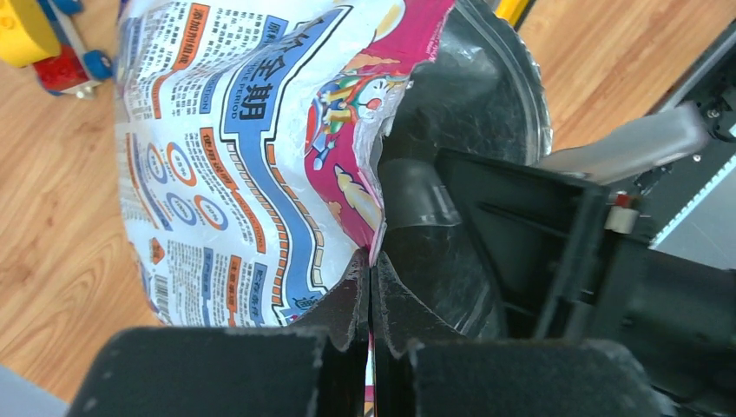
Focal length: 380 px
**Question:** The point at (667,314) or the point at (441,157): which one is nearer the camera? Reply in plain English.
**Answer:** The point at (667,314) is closest.

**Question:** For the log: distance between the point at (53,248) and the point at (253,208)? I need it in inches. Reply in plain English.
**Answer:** Around 15.2 inches.

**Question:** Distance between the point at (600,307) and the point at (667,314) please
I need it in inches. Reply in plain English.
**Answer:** 1.0 inches

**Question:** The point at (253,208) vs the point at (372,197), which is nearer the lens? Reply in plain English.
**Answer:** The point at (372,197) sits closer.

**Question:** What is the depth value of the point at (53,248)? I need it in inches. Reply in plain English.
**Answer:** Somewhere near 16.3 inches.

